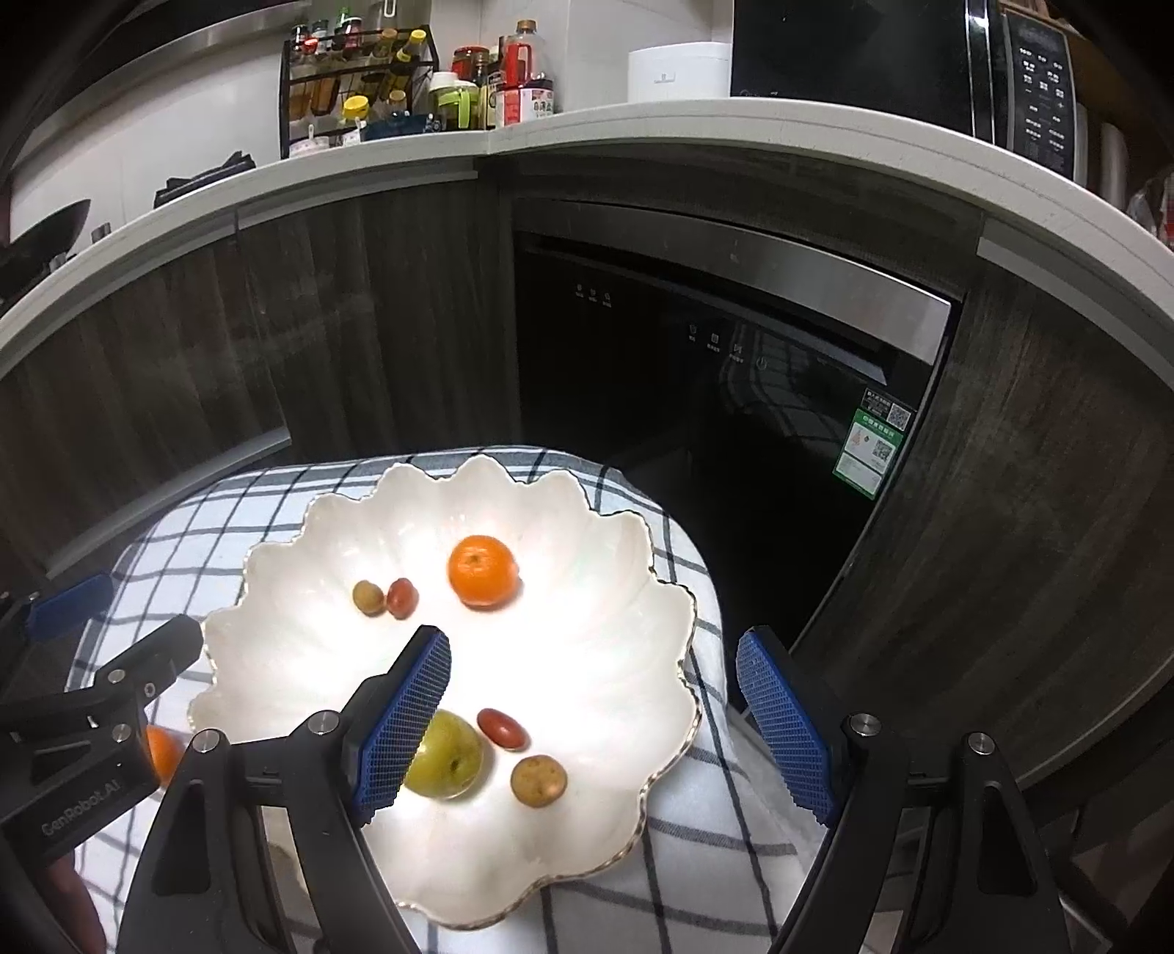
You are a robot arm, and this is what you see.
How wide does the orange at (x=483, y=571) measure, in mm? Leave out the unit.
45
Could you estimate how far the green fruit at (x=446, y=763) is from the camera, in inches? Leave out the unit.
6.9
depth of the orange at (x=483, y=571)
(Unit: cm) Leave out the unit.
27.8
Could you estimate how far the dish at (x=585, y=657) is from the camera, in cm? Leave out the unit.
25.8
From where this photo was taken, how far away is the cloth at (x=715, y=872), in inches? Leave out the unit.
6.4
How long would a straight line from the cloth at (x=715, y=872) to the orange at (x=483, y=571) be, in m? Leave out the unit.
0.224
